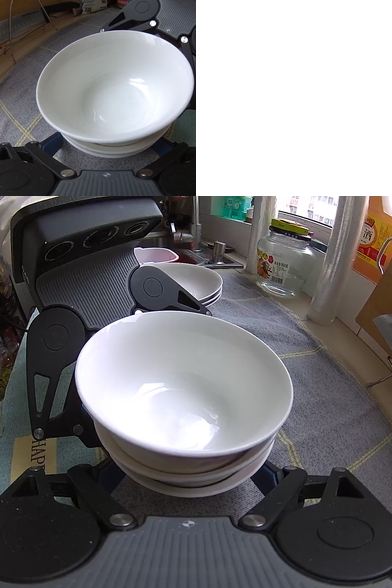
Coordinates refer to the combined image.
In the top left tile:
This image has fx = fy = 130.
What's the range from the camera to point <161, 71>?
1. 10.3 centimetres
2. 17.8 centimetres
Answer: 1.
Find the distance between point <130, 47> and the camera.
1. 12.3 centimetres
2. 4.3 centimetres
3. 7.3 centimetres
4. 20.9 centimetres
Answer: 1.
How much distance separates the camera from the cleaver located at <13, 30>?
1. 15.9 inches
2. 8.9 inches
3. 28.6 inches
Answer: 2.
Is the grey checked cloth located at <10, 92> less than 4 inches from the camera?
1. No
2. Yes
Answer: 1.
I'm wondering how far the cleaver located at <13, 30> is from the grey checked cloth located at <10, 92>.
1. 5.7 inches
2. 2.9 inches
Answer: 1.
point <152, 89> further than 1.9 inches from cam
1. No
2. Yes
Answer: 2.
